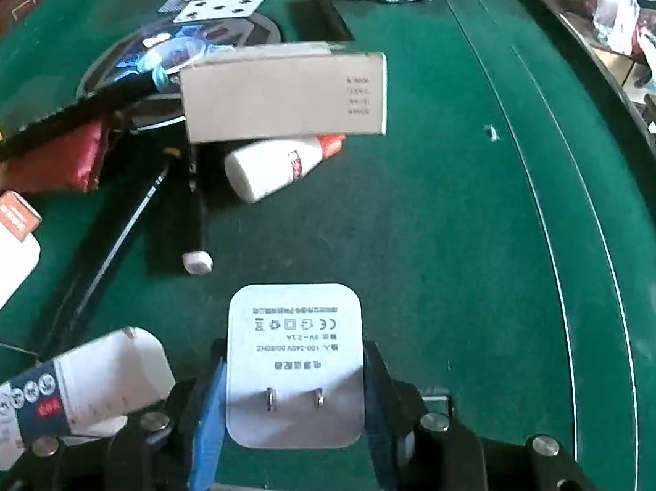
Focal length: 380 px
- What width must the gripper clear to close on the white plug adapter? Roughly is fine.
- 4 centimeters
- What's the spatial distance between the white plug adapter near (296, 358) and the grey carton near (287, 96)?
(A) 19 centimeters (B) 30 centimeters (C) 12 centimeters
- (C) 12 centimeters
- Which one is less deep in the scene, the grey carton or the white plug adapter?
(A) the white plug adapter (B) the grey carton
- (A) the white plug adapter
- How far away from the viewer does the white bottle sit?
(A) 38 centimeters (B) 19 centimeters (C) 9 centimeters (D) 77 centimeters
- (B) 19 centimeters
